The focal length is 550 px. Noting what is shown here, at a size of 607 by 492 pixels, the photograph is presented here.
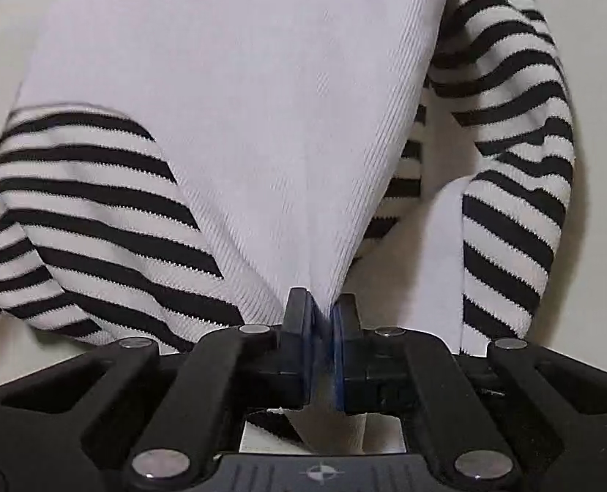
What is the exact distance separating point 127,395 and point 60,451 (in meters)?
0.02

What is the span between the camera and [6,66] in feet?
1.40

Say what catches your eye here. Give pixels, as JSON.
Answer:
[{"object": "black-and-white striped sleeves", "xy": [94, 214]}, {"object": "white garment", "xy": [255, 38]}]

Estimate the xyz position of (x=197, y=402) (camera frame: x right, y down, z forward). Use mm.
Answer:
(-15, 22, 73)

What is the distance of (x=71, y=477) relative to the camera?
55 millimetres

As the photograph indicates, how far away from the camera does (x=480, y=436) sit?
6.4 centimetres

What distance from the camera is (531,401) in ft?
0.23

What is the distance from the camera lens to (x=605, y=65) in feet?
0.69

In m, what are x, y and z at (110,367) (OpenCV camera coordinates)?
(-0.030, 0.020, 0.081)

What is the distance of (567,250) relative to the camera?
0.634 feet

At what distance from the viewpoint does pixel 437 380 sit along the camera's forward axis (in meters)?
0.08

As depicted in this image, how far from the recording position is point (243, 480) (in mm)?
59
